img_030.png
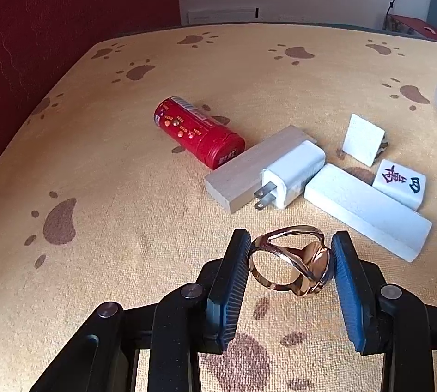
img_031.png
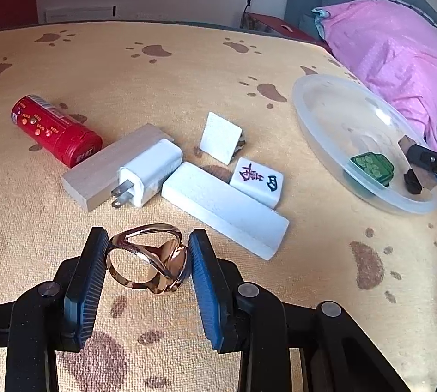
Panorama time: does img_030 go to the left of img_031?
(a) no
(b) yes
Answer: (b)
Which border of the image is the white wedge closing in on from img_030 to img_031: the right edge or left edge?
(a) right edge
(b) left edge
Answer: (b)
